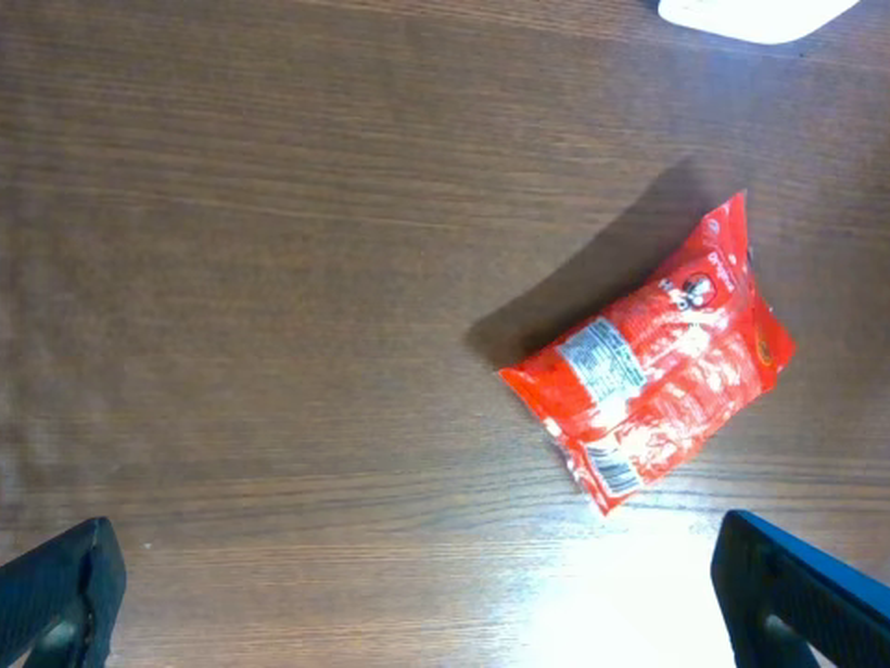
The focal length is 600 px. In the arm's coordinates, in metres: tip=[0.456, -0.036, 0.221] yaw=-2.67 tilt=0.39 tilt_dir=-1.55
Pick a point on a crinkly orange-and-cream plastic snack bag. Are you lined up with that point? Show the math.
Crinkly orange-and-cream plastic snack bag: at (640, 381)
Spot straight below the gripper: (345, 355)
Offset right in the image ≈ 0.150 m
Offset up in the image ≈ -0.011 m
Image right, in the arm's axes = (cos(yaw), sin(yaw)) = (cos(-2.67), sin(-2.67)) = (-0.891, -0.454)
Image up, in the arm's axes = (-sin(yaw), cos(yaw)) = (0.454, -0.891)
Move = offset right * image right + offset up * image up = 0.150 * (-0.891, -0.454) + (-0.011) * (0.454, -0.891) = (-0.139, -0.058) m
New position = tip + move = (0.456, -0.036) + (-0.139, -0.058) = (0.317, -0.094) m
Distance to move = sqrt((-0.139)^2 + (-0.058)^2) = 0.151 m
Lined up (within 0.02 m)? 0.151 >= 0.02, so no
